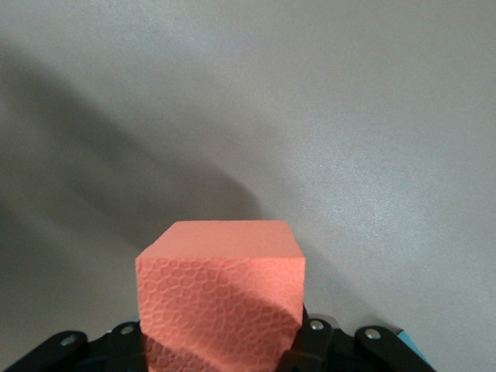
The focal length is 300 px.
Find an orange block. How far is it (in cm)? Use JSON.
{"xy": [221, 282], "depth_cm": 10.3}
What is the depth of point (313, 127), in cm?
20.2
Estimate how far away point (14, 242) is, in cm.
22.3
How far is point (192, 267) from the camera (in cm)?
10.2
